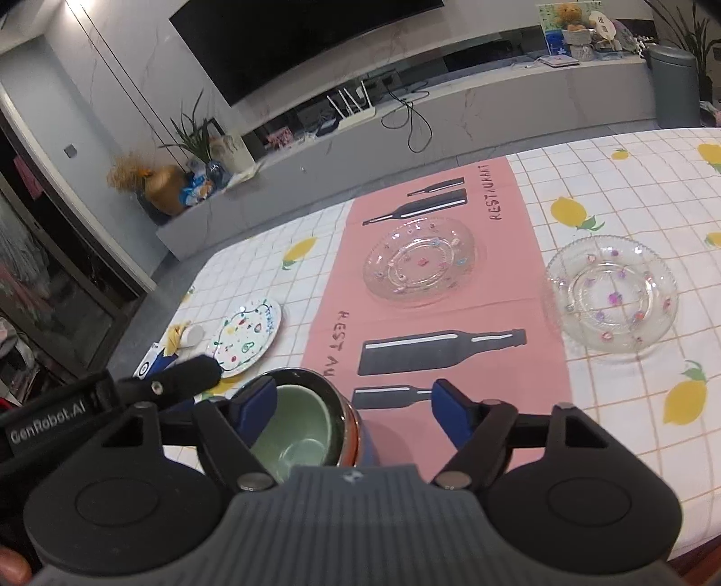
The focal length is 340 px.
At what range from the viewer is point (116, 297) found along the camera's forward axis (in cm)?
223.3

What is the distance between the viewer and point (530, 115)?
1.17 meters

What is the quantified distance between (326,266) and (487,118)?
1214 millimetres

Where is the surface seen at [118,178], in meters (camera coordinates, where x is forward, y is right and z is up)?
(1.764, -1.615, 0.852)

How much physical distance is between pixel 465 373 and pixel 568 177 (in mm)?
337

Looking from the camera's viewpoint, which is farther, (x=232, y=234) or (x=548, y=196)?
(x=232, y=234)

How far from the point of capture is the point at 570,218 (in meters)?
0.35

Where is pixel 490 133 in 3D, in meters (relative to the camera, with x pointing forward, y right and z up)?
(1.285, 0.602, 0.762)

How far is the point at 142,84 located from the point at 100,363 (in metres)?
1.88

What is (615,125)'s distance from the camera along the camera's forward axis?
1037 millimetres

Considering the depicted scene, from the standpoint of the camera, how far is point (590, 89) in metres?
0.98

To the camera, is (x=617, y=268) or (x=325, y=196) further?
(x=325, y=196)

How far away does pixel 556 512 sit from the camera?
0.04 m

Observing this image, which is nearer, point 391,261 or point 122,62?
point 391,261

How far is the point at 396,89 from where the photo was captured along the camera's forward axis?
4.644 feet

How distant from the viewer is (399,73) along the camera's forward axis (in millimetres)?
1379

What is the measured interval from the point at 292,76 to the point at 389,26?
1.857 ft

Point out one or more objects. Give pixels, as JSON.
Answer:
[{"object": "beaded glass plate", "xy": [610, 295]}]
